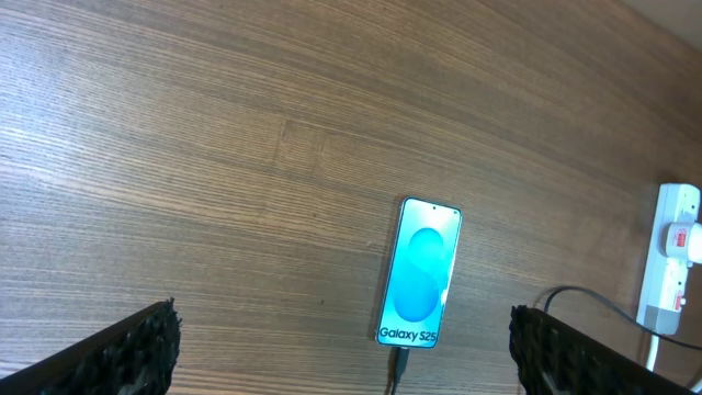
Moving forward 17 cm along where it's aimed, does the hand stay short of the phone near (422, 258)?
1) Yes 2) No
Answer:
1
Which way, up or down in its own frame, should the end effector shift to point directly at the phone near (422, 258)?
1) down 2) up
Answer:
1
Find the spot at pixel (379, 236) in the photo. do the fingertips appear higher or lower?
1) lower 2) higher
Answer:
1
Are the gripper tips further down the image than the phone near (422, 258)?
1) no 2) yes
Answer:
2
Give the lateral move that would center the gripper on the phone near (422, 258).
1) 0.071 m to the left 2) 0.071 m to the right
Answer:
2
